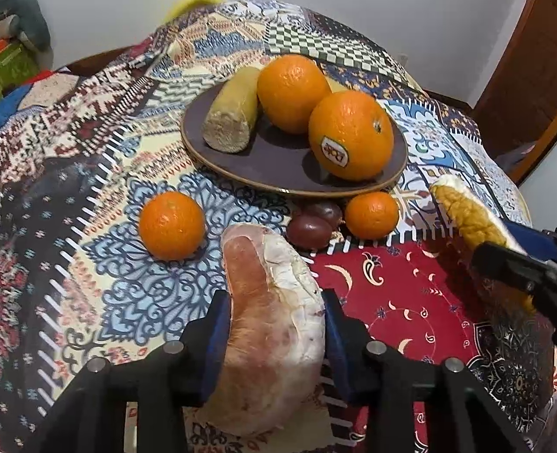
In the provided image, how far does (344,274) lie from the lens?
0.462ft

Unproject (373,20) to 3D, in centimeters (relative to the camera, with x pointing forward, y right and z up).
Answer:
(113.4, 55.0, 119.4)

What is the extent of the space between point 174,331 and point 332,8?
5.228 ft

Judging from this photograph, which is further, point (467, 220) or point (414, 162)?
point (414, 162)

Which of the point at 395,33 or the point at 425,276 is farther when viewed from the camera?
the point at 395,33

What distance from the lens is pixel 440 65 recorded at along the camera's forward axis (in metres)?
1.410

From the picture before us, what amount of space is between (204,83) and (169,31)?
1.016 ft

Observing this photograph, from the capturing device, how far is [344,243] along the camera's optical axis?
0.523 feet

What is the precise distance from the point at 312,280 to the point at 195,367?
2.43 inches

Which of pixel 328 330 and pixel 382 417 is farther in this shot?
pixel 328 330

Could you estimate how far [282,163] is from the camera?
0.630 ft

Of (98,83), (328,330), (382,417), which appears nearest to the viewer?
(382,417)

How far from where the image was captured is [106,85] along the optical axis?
22.8 centimetres

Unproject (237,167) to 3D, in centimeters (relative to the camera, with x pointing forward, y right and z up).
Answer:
(17.5, -2.8, 3.9)

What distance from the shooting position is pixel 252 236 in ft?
0.423

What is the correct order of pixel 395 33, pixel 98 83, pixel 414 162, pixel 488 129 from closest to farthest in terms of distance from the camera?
1. pixel 414 162
2. pixel 98 83
3. pixel 395 33
4. pixel 488 129

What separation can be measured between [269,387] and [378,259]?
3.83 inches

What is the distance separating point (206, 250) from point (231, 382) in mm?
77

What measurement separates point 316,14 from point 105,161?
0.597 metres

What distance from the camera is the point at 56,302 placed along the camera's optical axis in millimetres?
98

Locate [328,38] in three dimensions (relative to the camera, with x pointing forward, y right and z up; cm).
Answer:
(44.6, 10.3, 38.9)

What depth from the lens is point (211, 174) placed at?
177mm

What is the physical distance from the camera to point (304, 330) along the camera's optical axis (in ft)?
0.318
